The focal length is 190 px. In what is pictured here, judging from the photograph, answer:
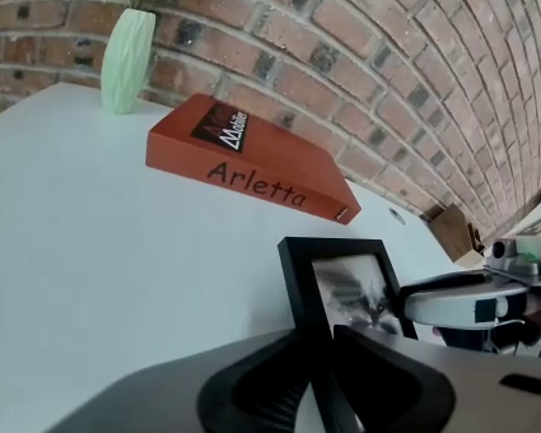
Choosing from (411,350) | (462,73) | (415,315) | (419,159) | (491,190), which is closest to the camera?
(411,350)

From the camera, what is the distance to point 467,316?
84 millimetres

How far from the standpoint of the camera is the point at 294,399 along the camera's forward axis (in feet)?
0.246

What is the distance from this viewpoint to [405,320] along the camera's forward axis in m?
0.131

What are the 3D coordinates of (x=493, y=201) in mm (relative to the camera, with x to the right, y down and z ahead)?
(925, -83, 475)

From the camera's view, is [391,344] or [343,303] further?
[343,303]

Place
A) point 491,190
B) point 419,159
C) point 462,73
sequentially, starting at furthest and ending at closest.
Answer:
point 491,190 > point 419,159 > point 462,73

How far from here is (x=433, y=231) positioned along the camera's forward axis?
18.59 inches

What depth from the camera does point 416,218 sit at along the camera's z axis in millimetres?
486

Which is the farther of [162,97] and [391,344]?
[162,97]

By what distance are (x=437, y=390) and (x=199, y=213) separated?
0.603 feet

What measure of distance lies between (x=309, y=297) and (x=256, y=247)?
73 millimetres

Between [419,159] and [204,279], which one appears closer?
[204,279]

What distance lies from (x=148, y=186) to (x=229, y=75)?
0.213 meters

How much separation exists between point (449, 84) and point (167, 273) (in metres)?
0.526

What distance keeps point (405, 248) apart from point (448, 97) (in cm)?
33.9

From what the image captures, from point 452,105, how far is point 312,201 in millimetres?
399

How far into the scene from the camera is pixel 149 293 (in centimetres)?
11.1

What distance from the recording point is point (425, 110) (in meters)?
0.283

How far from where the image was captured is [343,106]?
29.7 cm

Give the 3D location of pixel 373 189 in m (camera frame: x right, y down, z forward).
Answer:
(0.252, -0.072, 0.428)

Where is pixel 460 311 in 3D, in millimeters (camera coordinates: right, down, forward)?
(138, 72, 89)

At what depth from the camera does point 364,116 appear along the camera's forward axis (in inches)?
12.09
